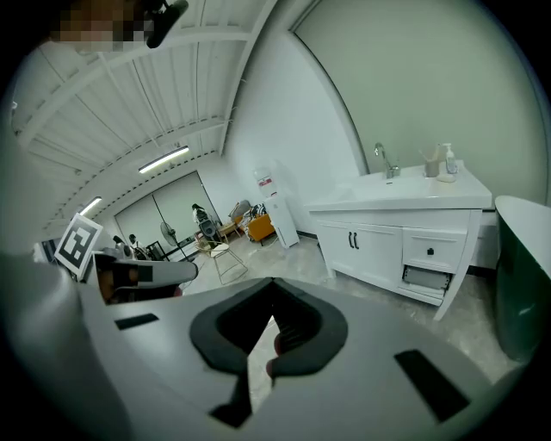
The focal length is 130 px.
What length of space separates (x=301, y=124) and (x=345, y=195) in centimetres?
87.1

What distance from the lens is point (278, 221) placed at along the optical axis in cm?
199.2

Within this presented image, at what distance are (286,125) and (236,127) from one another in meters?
1.608

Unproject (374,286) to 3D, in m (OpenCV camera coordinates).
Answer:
(0.821, 0.584, 0.836)

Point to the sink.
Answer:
(405, 186)

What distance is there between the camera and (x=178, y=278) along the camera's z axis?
13.1 cm

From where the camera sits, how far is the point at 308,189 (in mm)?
1597

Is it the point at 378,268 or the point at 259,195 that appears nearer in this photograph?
the point at 378,268

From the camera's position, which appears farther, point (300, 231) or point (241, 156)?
point (241, 156)

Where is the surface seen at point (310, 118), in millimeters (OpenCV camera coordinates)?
(339, -939, 1060)

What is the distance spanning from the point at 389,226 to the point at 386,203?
5.20 inches

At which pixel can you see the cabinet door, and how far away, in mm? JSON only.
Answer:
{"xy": [366, 252], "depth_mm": 701}

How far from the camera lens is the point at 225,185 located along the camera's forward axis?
4119 mm

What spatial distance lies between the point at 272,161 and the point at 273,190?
18.52 inches

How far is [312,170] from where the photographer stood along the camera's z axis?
54.56 inches

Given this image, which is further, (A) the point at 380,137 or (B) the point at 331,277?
(B) the point at 331,277

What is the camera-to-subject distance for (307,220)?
1929mm

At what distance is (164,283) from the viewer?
11.6 cm

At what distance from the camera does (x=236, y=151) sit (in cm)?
294.7
